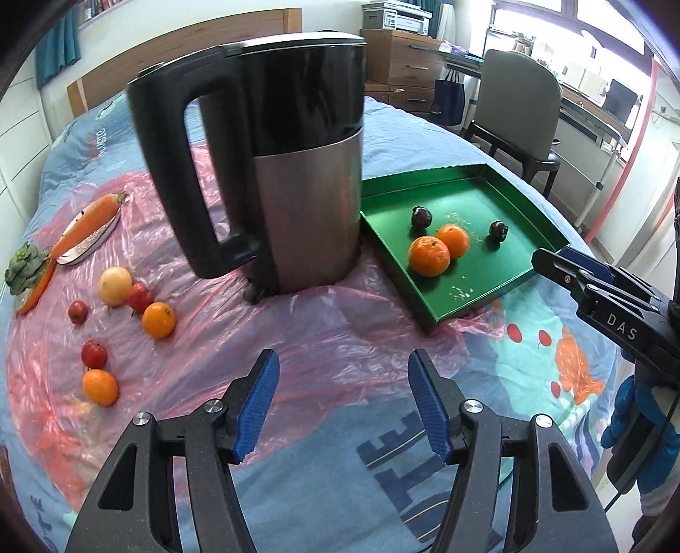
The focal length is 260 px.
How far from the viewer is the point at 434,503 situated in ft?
0.505

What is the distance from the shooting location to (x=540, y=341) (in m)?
0.230

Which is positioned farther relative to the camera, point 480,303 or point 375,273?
point 375,273

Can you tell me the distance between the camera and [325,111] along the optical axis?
0.456 ft

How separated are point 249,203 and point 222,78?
0.315 feet

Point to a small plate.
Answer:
[91,245]

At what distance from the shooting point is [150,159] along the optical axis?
0.093m

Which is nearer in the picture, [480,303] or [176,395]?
[176,395]

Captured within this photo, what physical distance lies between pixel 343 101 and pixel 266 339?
204 mm

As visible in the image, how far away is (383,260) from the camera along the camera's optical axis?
0.281 metres

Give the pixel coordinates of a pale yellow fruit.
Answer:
(115, 285)

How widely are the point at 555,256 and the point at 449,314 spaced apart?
0.110 metres

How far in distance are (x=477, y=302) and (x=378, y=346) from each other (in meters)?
0.110

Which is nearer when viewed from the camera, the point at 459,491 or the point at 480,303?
the point at 459,491

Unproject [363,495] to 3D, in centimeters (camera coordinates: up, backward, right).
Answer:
(-16.5, -16.0, 1.8)

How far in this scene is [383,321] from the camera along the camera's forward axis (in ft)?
0.798

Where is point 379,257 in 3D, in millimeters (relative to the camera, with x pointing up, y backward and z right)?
(34, -289, 42)

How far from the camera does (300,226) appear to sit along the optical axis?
20.7 cm

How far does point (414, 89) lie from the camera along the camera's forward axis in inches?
54.56
